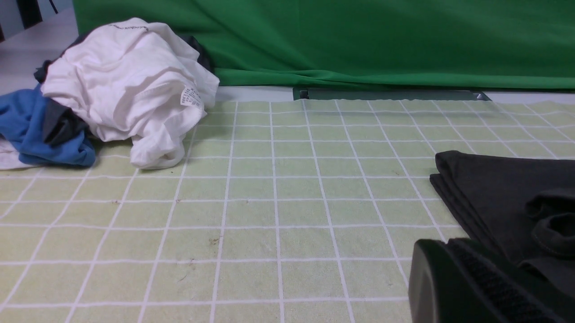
Question: Please tell me the depth of the spot at pixel (244, 220) as seen from the camera. Use inches. Tell me briefly.
Answer: I'd estimate 14.2 inches.

Question: Could you estimate how far the spot at pixel (195, 274) is from the camera? Use inches. Tell me briefly.
Answer: 12.0 inches from the camera.

Question: The spot at pixel (117, 301) is less than 5.7 inches from camera, true?
Answer: No.

